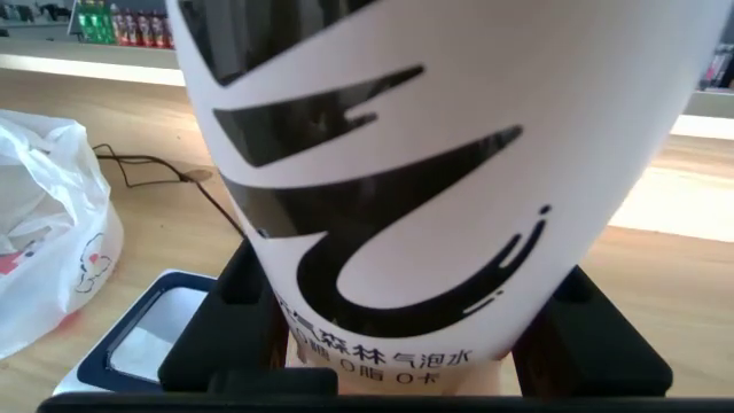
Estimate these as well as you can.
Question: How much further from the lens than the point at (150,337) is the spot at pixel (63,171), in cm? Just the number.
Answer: 14.3

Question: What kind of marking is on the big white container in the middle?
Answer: It has a large black brushstroke-style character with smaller Chinese writing below it.

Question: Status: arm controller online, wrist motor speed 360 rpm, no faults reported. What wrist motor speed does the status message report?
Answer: The wrist motor speed is 360 rpm.

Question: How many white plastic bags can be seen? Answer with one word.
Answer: One

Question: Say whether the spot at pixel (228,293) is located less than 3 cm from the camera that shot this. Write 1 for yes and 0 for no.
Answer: 0

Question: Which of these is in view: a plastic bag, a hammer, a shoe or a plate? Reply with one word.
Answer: Bag

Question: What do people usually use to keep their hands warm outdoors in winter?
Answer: Gloves or mittens

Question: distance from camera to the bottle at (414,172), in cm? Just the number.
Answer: 4.7

